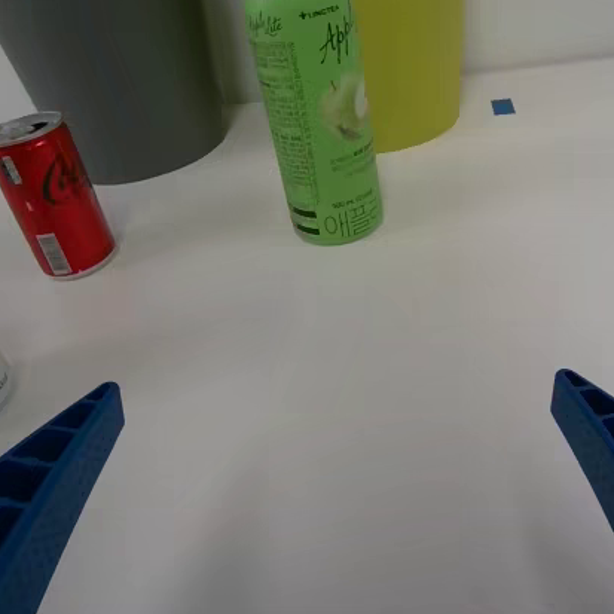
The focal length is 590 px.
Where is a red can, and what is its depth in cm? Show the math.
Location: (43, 179)
Edge pixels: (15, 121), (90, 271)
Size in the image = √((90 − 15)² + (271 − 121)²) = 168 px
True size ≈ 11.1 cm
Depth = focal length × true size ÷ size in the image = 590 × 11.1 ÷ 168 = 39.0 cm
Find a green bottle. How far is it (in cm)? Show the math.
Location: (302, 26)
Edge pixels: (259, 79), (359, 56)
Size in the image = √((359 − 259)² + (79 − 56)²) = 103 px
True size ≈ 5.9 cm
Depth = focal length × true size ÷ size in the image = 590 × 5.9 ÷ 103 = 33.8 cm
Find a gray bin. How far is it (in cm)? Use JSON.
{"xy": [109, 12], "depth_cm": 45.1}
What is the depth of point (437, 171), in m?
0.455
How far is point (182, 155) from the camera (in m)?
0.535
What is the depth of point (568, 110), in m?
0.516
